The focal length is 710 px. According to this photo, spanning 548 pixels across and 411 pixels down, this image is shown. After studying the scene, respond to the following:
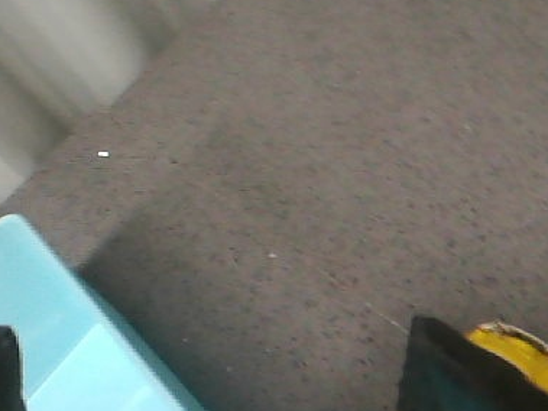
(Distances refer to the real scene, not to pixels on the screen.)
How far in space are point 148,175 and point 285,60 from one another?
0.412 ft

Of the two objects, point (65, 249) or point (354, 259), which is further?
point (65, 249)

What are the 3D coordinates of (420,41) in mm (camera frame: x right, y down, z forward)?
(91, -103, 461)

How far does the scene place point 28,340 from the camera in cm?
40.5

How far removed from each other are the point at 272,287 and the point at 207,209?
0.080 m

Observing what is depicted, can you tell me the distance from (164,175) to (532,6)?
0.822 ft

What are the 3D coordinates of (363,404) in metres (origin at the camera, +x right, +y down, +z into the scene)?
(0.041, 0.093, 0.340)

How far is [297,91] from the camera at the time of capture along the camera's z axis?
47.9cm

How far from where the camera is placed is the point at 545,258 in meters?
0.348

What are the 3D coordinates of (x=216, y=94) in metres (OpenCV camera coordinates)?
(-0.042, -0.080, 0.512)

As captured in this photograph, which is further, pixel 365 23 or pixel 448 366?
pixel 365 23

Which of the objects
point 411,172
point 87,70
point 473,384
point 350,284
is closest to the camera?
point 473,384

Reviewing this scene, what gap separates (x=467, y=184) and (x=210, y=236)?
15.1 cm

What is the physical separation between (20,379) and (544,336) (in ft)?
0.879

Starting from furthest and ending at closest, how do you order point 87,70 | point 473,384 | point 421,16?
point 87,70
point 421,16
point 473,384

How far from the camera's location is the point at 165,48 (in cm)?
57.3

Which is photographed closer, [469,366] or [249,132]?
[469,366]

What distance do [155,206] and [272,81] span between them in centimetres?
11.8

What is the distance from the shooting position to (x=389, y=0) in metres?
0.494

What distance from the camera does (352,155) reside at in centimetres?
42.9

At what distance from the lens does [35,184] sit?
1.771ft

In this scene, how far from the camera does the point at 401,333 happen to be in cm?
35.3

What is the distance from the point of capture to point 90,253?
469mm
